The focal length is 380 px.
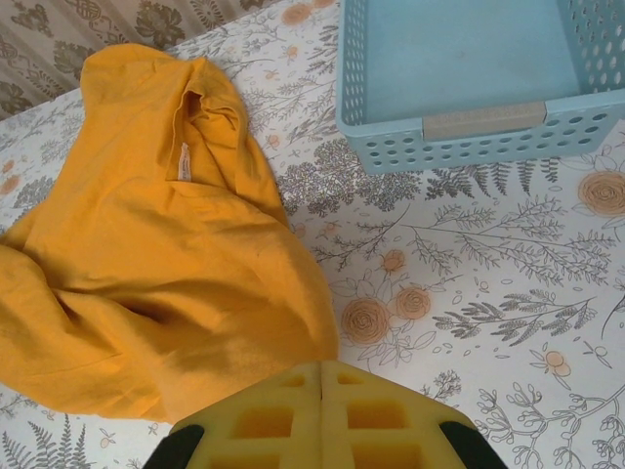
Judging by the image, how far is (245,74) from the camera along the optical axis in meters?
0.47

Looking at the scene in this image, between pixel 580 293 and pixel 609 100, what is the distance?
0.13 metres

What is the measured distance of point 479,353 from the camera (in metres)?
0.28

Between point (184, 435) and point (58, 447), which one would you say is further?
point (58, 447)

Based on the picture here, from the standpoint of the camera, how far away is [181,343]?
30.7 centimetres

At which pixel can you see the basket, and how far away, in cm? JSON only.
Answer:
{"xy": [469, 121], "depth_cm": 26.2}

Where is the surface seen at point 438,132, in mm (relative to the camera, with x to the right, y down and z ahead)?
(88, -73, 272)

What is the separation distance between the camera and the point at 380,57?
16.30 inches

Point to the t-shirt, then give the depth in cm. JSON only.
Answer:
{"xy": [167, 265], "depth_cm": 37.8}

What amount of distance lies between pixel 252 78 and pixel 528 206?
342 mm

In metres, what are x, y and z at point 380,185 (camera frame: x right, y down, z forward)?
(0.061, -0.046, 0.357)

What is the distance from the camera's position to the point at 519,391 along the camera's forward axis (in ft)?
0.86

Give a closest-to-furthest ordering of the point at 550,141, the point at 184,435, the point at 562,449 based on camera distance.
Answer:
1. the point at 184,435
2. the point at 562,449
3. the point at 550,141

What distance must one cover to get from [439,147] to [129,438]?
1.193ft

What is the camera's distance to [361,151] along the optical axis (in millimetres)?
321

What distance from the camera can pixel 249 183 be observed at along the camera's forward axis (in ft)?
1.26

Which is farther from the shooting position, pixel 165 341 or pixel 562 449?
pixel 165 341

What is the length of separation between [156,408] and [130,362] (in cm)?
4.7

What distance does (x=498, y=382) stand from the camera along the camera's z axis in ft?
0.88
